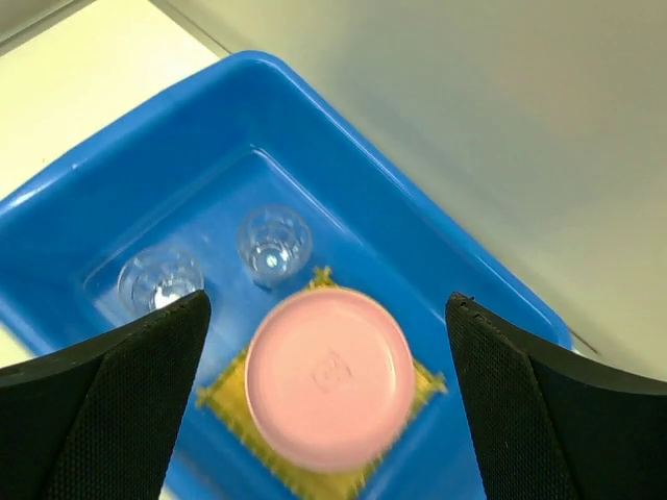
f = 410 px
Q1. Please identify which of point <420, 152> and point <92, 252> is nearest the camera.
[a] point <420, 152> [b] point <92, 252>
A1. b

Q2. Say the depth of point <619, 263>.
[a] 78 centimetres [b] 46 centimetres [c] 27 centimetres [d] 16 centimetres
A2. b

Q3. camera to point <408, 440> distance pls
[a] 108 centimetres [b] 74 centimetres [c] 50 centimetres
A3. c

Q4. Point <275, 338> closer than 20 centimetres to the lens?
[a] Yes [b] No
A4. b

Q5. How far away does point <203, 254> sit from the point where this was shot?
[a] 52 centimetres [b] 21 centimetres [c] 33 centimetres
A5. a

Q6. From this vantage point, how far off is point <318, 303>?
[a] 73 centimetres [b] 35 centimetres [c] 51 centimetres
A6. c

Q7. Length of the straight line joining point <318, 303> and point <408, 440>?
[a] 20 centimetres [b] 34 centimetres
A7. a

